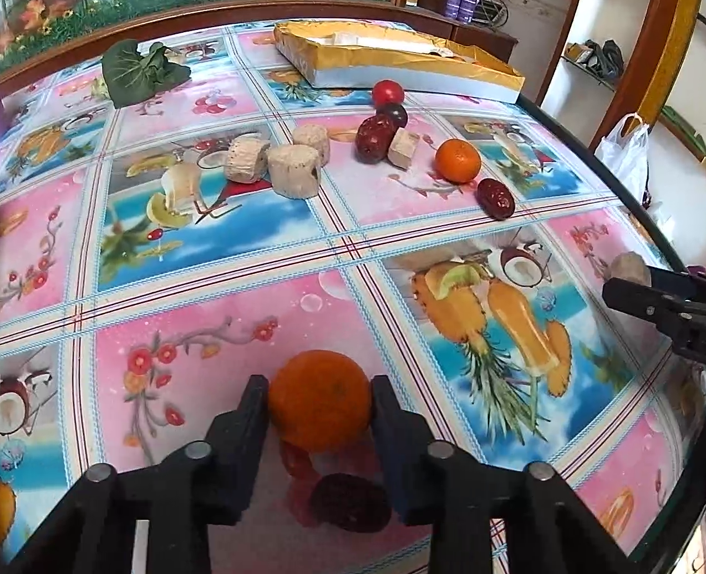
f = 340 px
[request] What is the distance between the camera and the point at column 299, row 534?
[reply] around 9.5 centimetres
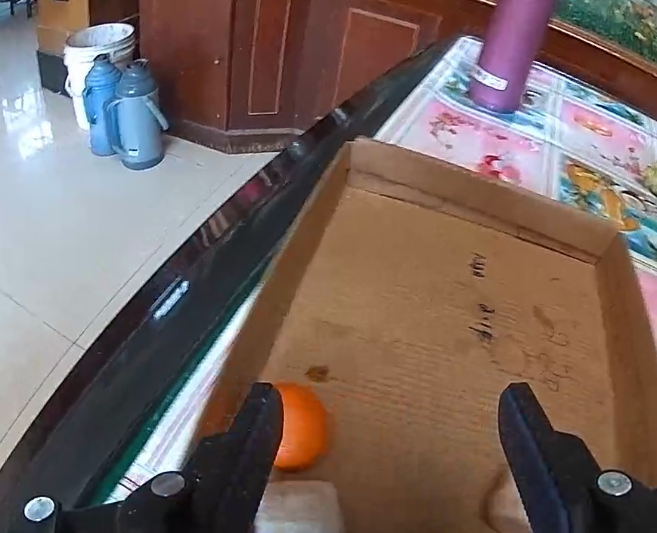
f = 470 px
[request] What is the distance between the camera and the point at column 18, row 295?
[reply] around 111.3 centimetres
